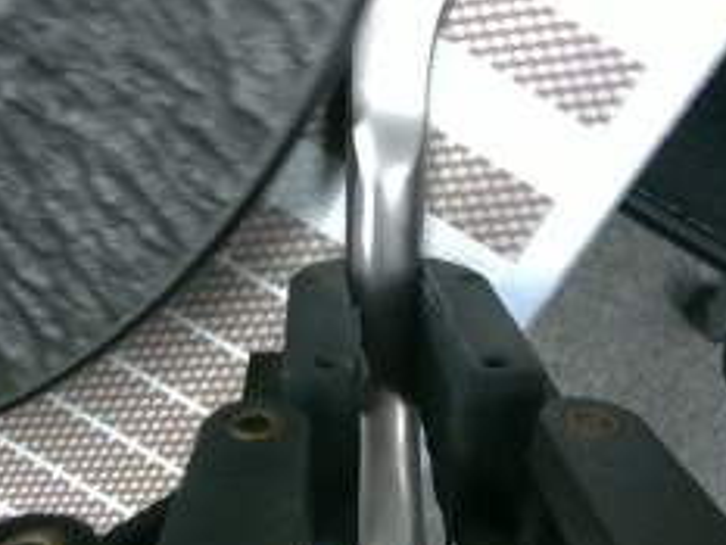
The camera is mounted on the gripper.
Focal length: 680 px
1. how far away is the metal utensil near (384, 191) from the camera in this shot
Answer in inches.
3.4
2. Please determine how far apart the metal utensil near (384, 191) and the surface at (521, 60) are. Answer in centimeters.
3.0
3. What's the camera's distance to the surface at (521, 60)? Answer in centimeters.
9.7
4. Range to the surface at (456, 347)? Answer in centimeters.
7.6
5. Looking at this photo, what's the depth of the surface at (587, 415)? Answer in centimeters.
6.9
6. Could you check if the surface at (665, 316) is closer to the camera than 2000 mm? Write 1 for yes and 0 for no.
1
